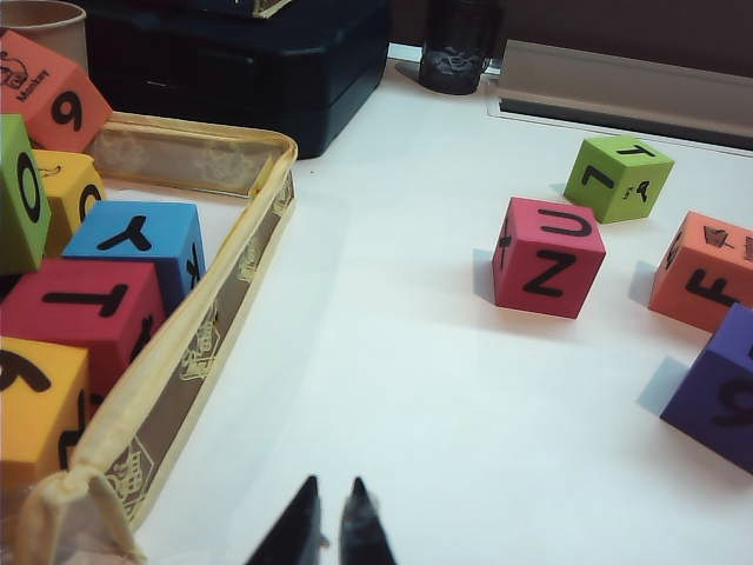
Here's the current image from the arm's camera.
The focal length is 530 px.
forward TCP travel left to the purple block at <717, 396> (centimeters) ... 12.9
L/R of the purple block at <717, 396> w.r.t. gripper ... right
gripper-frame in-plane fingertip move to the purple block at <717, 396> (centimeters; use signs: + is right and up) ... (16.1, -8.6)
